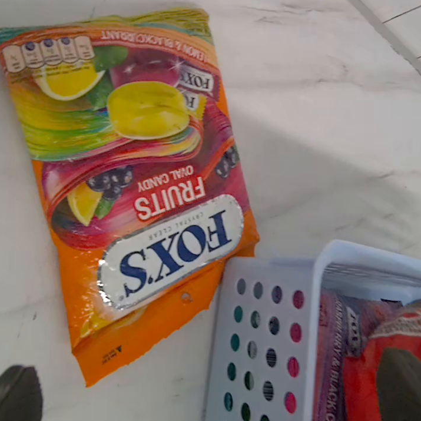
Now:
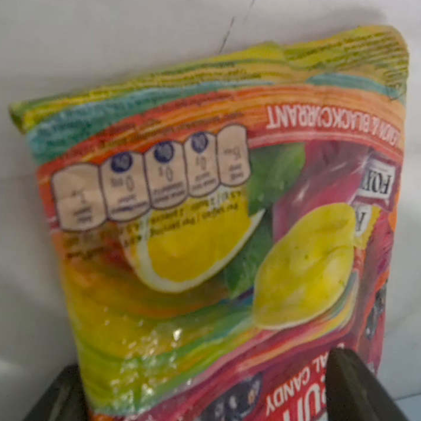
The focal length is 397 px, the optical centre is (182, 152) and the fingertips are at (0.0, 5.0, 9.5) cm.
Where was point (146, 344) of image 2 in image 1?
[51, 123]
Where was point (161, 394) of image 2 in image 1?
[66, 155]
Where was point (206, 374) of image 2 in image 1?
[92, 153]
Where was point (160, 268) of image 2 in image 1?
[53, 89]
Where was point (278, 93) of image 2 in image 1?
[103, 25]
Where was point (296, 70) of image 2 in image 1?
[117, 19]
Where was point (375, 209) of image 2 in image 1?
[202, 97]
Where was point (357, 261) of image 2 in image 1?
[194, 124]
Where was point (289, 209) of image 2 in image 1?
[122, 75]
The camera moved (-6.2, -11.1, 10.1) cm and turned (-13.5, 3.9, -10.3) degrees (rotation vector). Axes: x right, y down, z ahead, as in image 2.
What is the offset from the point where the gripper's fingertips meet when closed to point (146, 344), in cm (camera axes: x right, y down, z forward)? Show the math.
In image 1: (51, 123)
Lens distortion: small
Without the rotation = (51, 123) rotated by (13.5, -3.9, 10.3) degrees = (29, -4)
Disparity in y = -4 − 344 = -348 px
Pixels from centre = -4 − 152 = -156 px
Depth = (focal length × move down − pixels from centre × move ahead) ÷ disparity = (397 × (-11.1) − (-156) × 10.1) ÷ (-348) = (-4406.7 − (-1575.6)) ÷ (-348) = -2831.1 ÷ (-348) = 8.1 cm
Right of the camera ≈ -0.7 cm
Down from the camera ≈ 3.7 cm
Offset = (right, down, depth) − fingertips = (-0.7, 3.7, 8.1) − (0.0, 5.0, 9.5) = (-0.7, -1.3, -1.4) cm
Between the fingers? no
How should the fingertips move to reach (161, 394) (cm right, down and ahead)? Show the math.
In image 1: (66, 155)
Lens distortion: small
Without the rotation = (66, 155) rotated by (13.5, -3.9, 10.3) degrees = (42, 34)
Disparity in y = 34 − 394 = -360 px
Pixels from centre = 34 − 152 = -118 px
Depth = (focal length × move down − pixels from centre × move ahead) ÷ disparity = (397 × (-11.1) − (-118) × 10.1) ÷ (-360) = (-4406.7 − (-1191.8)) ÷ (-360) = -3214.9 ÷ (-360) = 8.9 cm
Right of the camera ≈ -0.5 cm
Down from the camera ≈ 5.1 cm
Offset = (right, down, depth) − fingertips = (-0.5, 5.1, 8.9) − (0.0, 5.0, 9.5) = (-0.5, 0.1, -0.6) cm
Between the fingers? yes
